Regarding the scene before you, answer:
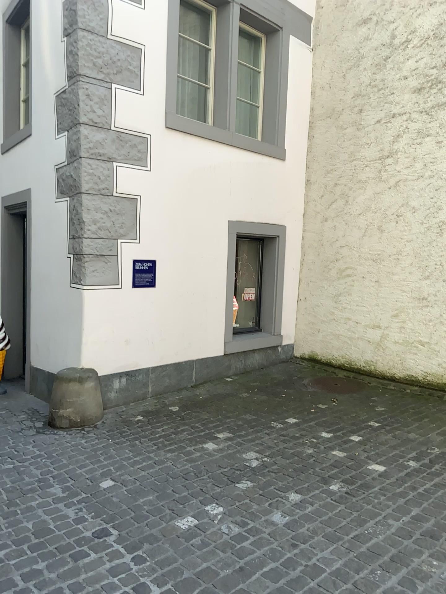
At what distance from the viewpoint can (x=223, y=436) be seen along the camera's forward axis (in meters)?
3.95

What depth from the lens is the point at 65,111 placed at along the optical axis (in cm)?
439

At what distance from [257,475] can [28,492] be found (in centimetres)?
145

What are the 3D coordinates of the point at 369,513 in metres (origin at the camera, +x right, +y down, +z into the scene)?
(0.80, 1.20, 2.74)

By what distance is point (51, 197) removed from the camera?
485 centimetres

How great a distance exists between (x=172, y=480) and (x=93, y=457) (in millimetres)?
752

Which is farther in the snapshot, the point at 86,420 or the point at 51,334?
the point at 51,334

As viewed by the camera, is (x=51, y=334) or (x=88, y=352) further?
(x=51, y=334)

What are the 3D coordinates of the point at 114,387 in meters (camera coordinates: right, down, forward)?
(-1.11, 0.93, 5.00)

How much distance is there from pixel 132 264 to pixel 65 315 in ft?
2.75

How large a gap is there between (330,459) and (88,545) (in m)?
1.72

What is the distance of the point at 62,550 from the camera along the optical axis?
247 cm

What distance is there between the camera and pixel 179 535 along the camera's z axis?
8.39 feet

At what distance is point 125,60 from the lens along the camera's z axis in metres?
4.61

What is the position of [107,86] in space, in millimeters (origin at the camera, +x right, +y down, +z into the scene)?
(-1058, -1895, 4492)

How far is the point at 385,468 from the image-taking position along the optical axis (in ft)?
10.9

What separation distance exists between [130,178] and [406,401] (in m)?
3.47

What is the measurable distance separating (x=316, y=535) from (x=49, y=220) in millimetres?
3792

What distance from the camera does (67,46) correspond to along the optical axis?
4.26 m

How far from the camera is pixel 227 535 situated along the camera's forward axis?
8.33 ft
